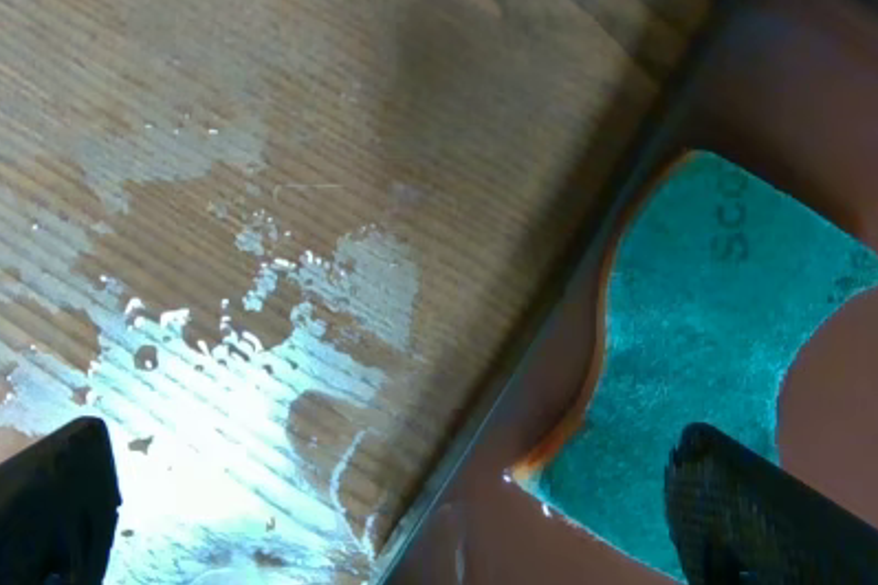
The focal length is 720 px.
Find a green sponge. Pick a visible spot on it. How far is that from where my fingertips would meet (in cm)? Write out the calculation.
Where the fingertips would meet: pixel (386, 460), depth ~ 9.5 cm
Green sponge: pixel (731, 271), depth ~ 20.6 cm
Forward = object depth - fingertip depth = 20.6 - 9.5 = 11.1 cm
Right of the fingertips ~ 9.9 cm
Down from the fingertips ~ -1.5 cm
Straight-line distance = sqrt(forward**2 + right**2 + down**2) = sqrt(11.1**2 + 9.9**2 + (-1.5)**2) = 14.9 cm
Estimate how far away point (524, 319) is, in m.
0.239
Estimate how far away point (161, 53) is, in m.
0.235
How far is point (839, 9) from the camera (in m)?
0.236
